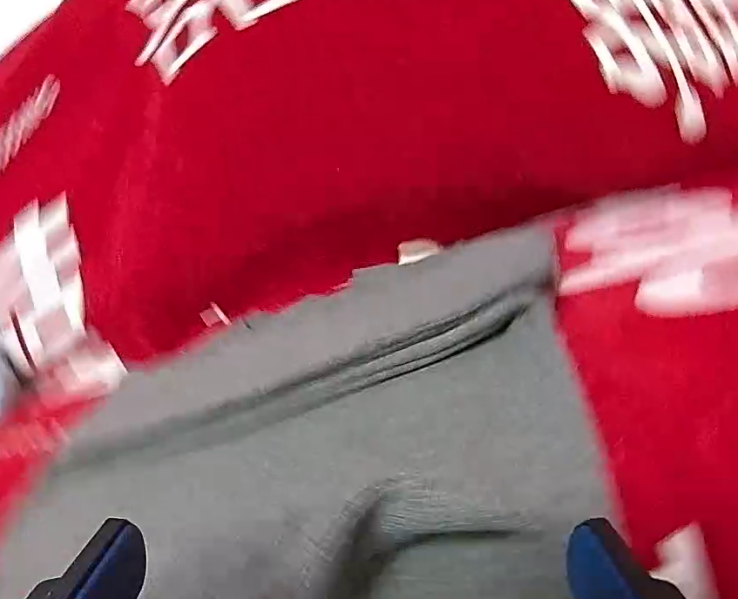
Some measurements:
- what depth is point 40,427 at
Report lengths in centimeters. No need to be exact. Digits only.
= 60
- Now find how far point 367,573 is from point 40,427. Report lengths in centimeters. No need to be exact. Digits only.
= 61
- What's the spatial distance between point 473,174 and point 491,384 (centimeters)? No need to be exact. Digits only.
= 26
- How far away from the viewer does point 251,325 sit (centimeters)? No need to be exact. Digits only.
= 51
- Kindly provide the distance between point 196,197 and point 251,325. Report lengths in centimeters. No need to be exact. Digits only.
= 16
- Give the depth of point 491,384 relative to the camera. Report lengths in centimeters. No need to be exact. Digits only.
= 24
